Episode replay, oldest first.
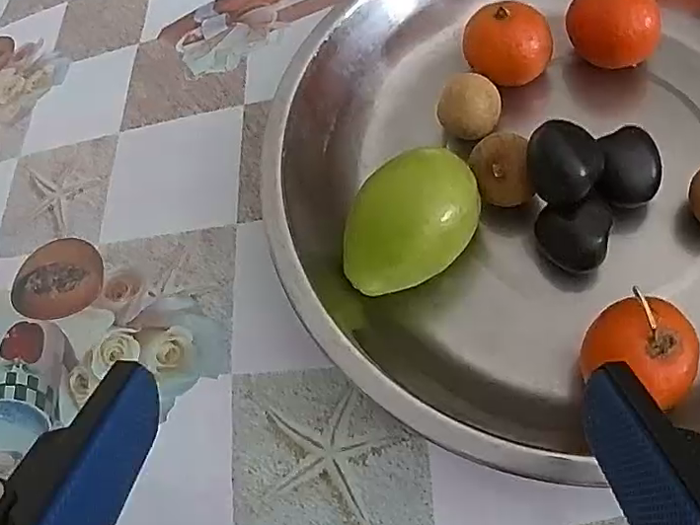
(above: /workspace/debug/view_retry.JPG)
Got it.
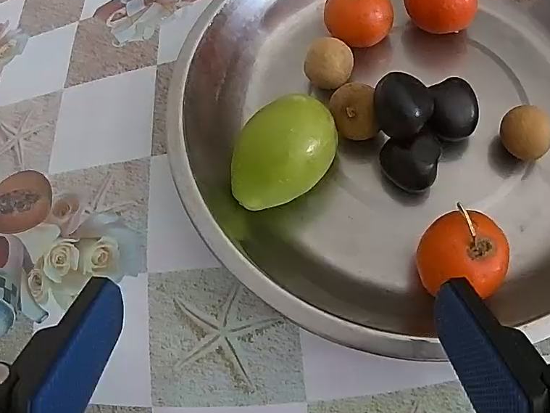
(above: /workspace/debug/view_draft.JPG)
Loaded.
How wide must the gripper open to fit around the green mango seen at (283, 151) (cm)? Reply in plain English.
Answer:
Edge to edge, the green mango seen at (283, 151) spans 5.5 cm.
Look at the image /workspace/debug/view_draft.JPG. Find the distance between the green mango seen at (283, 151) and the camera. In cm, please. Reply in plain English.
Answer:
The distance between the lens and the green mango seen at (283, 151) is 18.1 cm.
